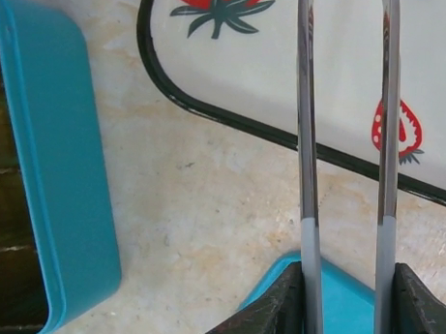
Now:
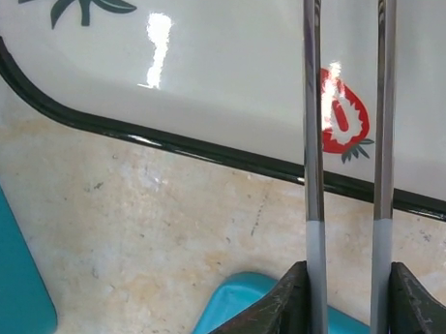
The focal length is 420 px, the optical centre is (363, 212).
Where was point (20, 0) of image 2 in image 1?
[171, 14]
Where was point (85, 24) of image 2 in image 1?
[214, 38]
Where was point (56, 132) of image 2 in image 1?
[165, 117]
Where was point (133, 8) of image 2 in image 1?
[256, 31]
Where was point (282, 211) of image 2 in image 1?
[342, 201]
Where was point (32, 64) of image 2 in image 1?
[166, 61]
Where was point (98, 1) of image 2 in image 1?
[229, 22]
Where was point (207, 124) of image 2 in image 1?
[295, 124]
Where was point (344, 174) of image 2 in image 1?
[402, 173]
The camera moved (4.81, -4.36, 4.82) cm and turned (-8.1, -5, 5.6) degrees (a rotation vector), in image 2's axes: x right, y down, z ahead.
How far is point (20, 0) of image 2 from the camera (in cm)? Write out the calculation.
Same point in image 1: (171, 14)
Lens distortion: too large to triangulate
Depth ≈ 18.3 cm
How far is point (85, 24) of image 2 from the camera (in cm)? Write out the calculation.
Same point in image 1: (214, 38)
Lens distortion: small
With the camera's turn undone = (214, 38) rotated by (8.1, 5, -5.6) degrees = (226, -15)
Shift in x = 226 - 85 = 141 px
Pixels from centre = 226 - 363 = -137 px
Depth = (focal length · move right - pixels from centre · move ahead) / shift = (420 · 4.81 - (-137) · 4.82) / 141 = (2020.2 - (-660.34)) / 141 = 2680.54 / 141 = 19.0 cm
